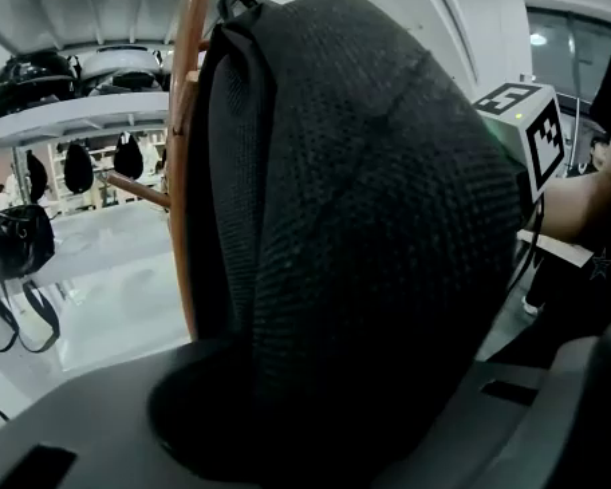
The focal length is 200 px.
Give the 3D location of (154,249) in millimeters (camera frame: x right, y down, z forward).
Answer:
(-471, 25, 537)

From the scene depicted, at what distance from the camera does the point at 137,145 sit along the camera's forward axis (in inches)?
30.18

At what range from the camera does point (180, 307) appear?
819 mm

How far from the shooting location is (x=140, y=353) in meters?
0.586

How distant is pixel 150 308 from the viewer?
2.527ft

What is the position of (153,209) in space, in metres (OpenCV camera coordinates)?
(-0.664, -0.144, 0.734)

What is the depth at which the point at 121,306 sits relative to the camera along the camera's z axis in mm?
735

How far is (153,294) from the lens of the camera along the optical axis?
0.851 meters

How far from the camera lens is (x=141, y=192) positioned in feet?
0.651

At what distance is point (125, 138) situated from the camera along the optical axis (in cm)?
71.4

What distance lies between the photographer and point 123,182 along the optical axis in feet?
0.582
